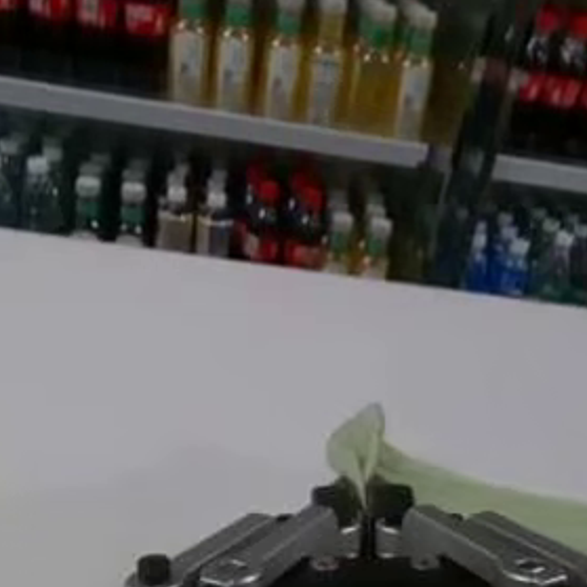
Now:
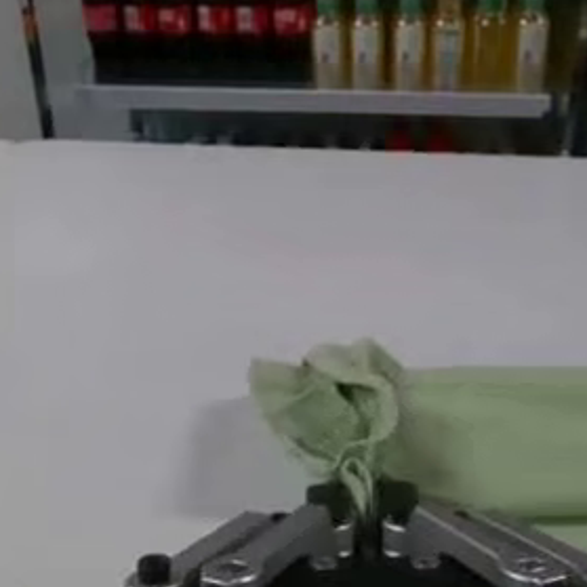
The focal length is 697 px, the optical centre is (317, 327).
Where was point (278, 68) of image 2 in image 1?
[126, 71]
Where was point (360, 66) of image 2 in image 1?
[225, 84]
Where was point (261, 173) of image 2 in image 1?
[126, 302]
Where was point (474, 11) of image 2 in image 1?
[354, 42]
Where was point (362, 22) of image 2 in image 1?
[231, 34]
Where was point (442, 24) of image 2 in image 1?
[321, 52]
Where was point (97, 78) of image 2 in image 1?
out of view
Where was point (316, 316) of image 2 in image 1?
out of view
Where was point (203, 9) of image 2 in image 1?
out of view
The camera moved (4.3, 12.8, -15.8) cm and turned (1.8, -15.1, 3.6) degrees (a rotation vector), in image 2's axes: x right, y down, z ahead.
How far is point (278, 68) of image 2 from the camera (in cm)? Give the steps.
Same point in image 1: (126, 71)
Lens distortion: small
Without the rotation = (126, 71) rotated by (-1.8, 15.1, -3.6) degrees = (301, 111)
Shift in y = 111 - 68 = 43 px
Pixels from centre = 111 - 327 = -216 px
Depth = (focal length × move down - pixels from centre × move ahead) / shift = (697 × 12.8 - (-216) × (-15.8)) / 43 = (8921.6 - 3412.8) / 43 = 5508.8 / 43 = 128.1 cm
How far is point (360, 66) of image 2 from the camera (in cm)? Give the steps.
Same point in image 1: (225, 84)
Lens distortion: small
Without the rotation = (225, 84) rotated by (-1.8, 15.1, -3.6) degrees = (395, 109)
Shift in y = 109 - 66 = 43 px
Pixels from centre = 109 - 327 = -218 px
Depth = (focal length × move down - pixels from centre × move ahead) / shift = (697 × 12.8 - (-218) × (-15.8)) / 43 = (8921.6 - 3444.4) / 43 = 5477.2 / 43 = 127.4 cm
